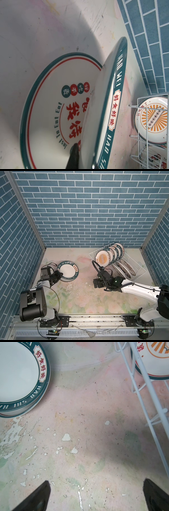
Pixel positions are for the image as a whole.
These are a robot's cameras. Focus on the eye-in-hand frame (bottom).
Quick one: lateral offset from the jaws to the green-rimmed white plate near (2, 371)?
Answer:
Left by 22.8 centimetres.
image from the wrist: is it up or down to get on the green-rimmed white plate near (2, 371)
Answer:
Up.
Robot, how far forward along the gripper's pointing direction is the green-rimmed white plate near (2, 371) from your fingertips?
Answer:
21.3 centimetres.
